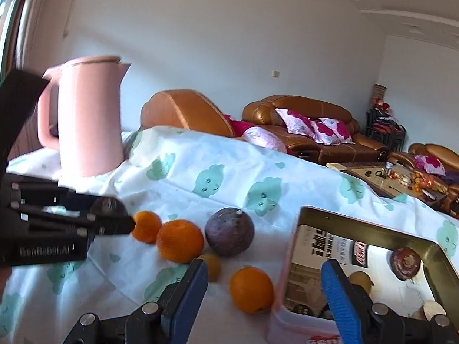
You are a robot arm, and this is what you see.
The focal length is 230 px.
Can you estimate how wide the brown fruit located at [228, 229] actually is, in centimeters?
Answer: I'd put it at 4.8 centimeters.
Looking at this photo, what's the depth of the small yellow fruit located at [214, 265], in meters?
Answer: Depth: 0.193 meters.
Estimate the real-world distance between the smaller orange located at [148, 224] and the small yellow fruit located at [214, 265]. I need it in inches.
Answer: About 3.4 inches.
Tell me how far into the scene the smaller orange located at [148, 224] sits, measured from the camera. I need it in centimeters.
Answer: 21.4 centimeters or so.
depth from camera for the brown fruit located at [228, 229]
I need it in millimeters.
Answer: I'd say 211 millimeters.
